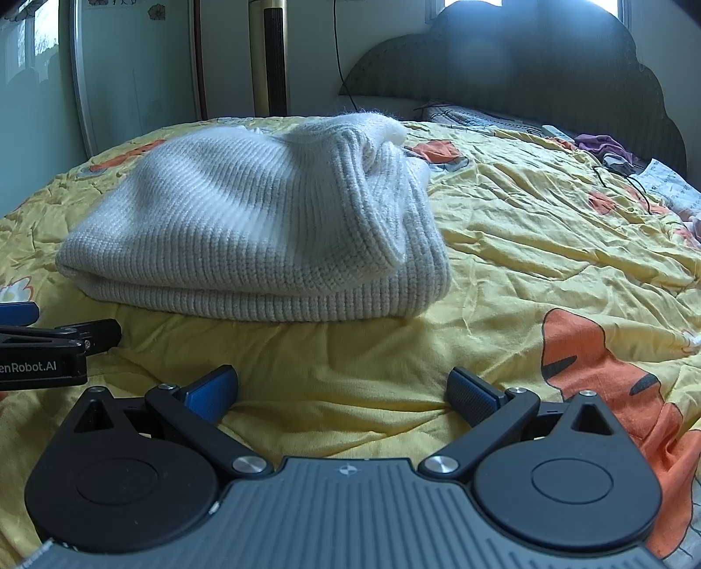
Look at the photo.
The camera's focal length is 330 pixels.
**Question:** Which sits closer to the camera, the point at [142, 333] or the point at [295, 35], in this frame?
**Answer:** The point at [142, 333].

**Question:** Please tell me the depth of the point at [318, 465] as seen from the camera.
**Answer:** Approx. 5.7 cm.

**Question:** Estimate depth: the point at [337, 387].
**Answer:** Approx. 14.2 cm.

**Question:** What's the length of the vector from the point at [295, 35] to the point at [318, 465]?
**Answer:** Approx. 163.3 cm.

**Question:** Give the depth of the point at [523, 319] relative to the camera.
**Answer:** Approx. 16.7 cm.

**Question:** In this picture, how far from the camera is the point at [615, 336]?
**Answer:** Approx. 14.5 cm.

